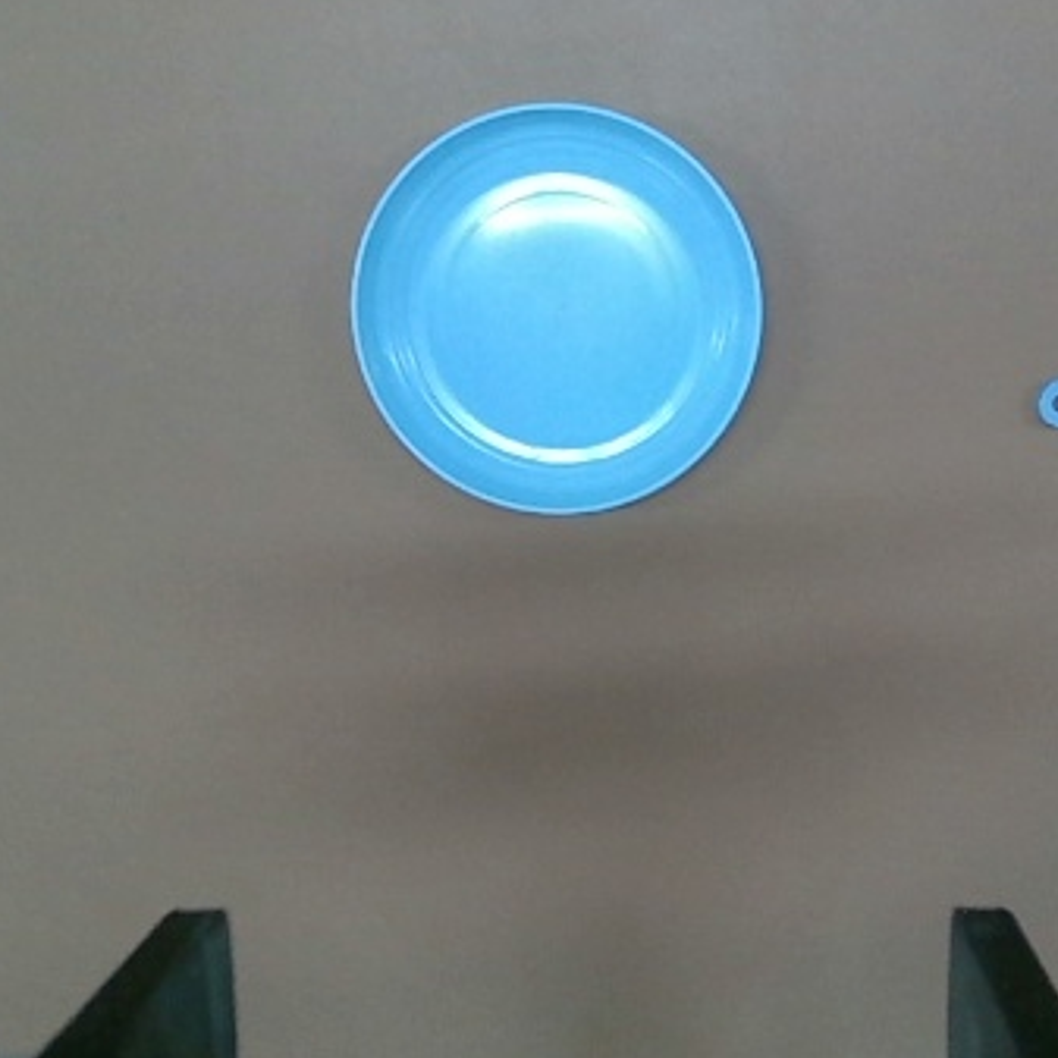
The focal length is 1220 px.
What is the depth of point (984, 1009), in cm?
13.3
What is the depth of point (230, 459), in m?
0.622
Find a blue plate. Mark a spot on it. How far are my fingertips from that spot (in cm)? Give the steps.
Where the fingertips would meet: pixel (595, 934), depth ≈ 16.4 cm
Blue plate: pixel (560, 302), depth ≈ 60.4 cm
Forward = object depth − fingertip depth = 60.4 − 16.4 = 44.0 cm
Right of the fingertips ≈ -4.5 cm
Down from the fingertips ≈ -14.8 cm
Total distance = √(forward² + right² + down²) = √(44.0² + (-4.5)² + (-14.8)²) = 46.6 cm
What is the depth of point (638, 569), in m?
0.636
